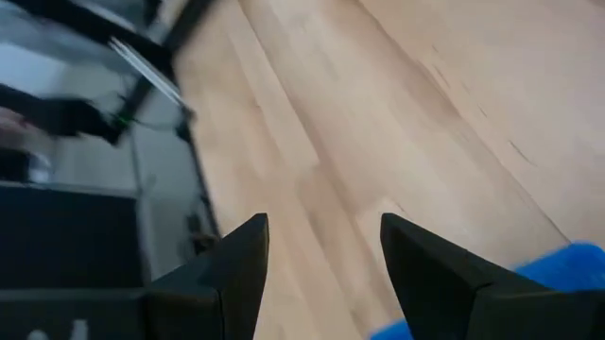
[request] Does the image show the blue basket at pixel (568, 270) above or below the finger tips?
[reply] The blue basket at pixel (568, 270) appears below the finger tips in the image.
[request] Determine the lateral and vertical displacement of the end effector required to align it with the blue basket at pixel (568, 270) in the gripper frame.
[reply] The in-plane displacement from the gripper axis to the blue basket at pixel (568, 270) amounts to 5.5 inches right and 2.2 inches down.
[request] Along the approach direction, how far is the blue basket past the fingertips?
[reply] Ignoring sideways offset, the blue basket is ahead of the fingertips along the tool axis by 1.7 inches.
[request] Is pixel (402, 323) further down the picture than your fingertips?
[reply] Yes.
